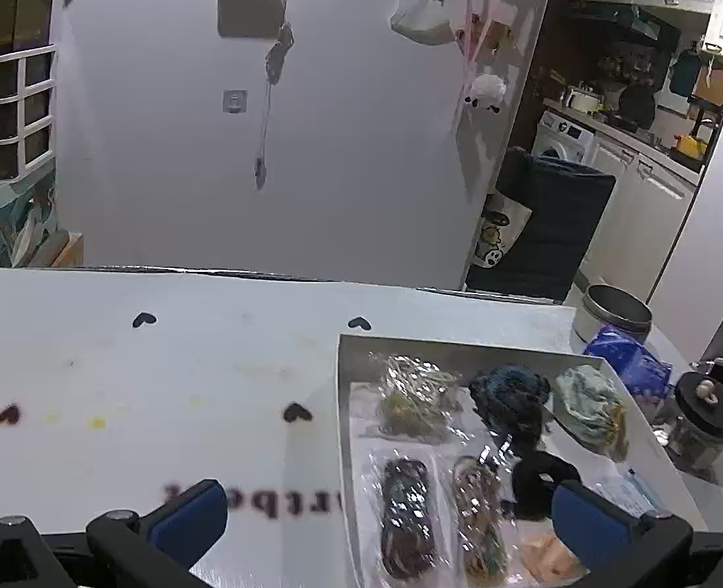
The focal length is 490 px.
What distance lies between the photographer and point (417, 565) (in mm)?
326

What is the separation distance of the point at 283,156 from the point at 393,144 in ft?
0.89

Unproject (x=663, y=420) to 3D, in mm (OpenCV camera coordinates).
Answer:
(355, 137, 487)

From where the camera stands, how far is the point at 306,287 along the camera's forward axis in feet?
2.15

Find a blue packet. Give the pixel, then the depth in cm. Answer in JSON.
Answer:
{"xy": [632, 364], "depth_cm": 52.8}

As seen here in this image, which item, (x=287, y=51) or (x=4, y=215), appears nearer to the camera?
(x=4, y=215)

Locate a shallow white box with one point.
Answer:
(348, 436)

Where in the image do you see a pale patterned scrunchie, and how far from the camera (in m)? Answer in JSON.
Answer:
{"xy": [593, 407], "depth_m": 0.464}

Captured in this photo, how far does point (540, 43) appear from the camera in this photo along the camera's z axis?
2.93 m

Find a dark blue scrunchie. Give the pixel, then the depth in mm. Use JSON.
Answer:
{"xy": [510, 393], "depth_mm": 447}

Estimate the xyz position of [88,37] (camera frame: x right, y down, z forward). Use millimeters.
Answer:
(-655, -644, 941)

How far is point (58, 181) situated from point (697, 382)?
141.8 centimetres

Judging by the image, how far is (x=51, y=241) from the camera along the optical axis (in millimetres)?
1107

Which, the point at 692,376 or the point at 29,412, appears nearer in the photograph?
the point at 29,412

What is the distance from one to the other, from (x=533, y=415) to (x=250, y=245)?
3.274 ft

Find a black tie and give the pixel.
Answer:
(536, 479)

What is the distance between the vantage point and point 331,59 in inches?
41.96

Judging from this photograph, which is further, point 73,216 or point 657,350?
point 73,216

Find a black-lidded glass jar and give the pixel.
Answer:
(702, 423)

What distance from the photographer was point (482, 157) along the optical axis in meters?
1.23

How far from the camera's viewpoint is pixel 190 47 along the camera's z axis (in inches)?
39.75

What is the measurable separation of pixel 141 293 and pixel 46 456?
0.889 ft

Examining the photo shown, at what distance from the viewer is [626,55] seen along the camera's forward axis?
8.917 ft
